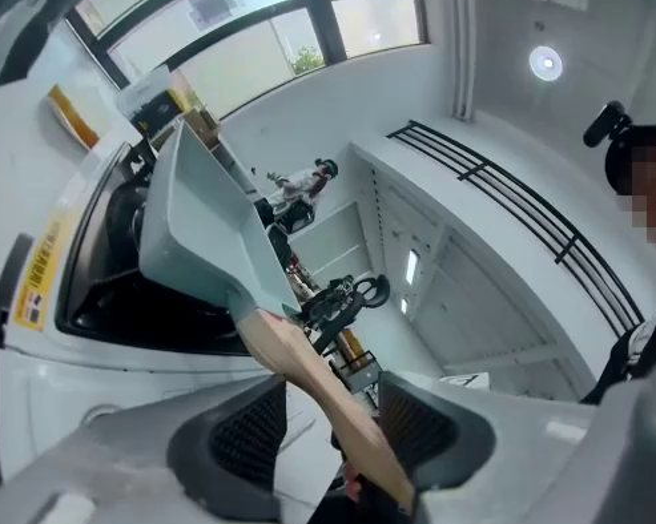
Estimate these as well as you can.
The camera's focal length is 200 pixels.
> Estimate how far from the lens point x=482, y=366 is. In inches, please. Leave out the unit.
122.1
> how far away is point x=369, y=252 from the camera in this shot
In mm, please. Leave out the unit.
5803
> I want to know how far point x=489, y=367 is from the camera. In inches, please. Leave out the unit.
116.3
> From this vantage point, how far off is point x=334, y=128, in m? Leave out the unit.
2.855
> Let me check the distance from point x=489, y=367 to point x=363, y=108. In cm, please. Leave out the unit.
514.1
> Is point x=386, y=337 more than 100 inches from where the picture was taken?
yes
